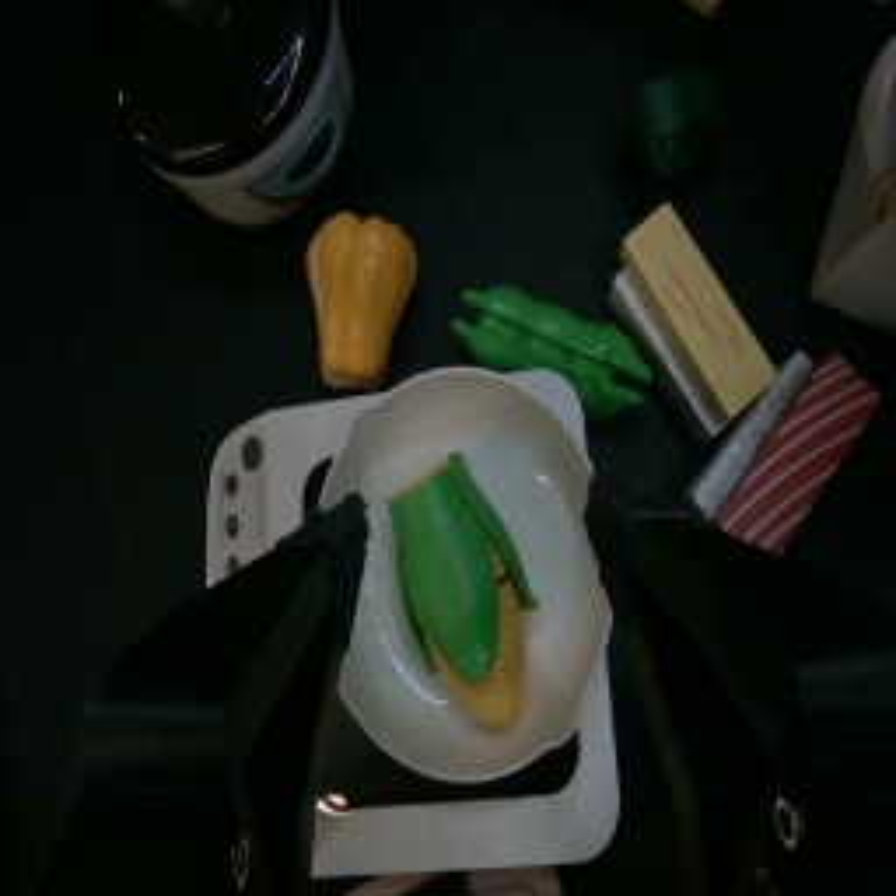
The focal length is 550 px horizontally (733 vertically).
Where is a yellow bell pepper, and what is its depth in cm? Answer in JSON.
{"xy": [358, 292], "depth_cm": 26.0}
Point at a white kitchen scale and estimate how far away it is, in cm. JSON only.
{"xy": [575, 820], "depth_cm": 23.6}
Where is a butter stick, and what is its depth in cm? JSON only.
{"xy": [698, 306], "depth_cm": 24.1}
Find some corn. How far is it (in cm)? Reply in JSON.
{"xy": [463, 586], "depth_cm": 22.3}
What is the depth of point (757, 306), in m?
0.269
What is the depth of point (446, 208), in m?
0.298
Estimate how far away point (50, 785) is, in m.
0.288
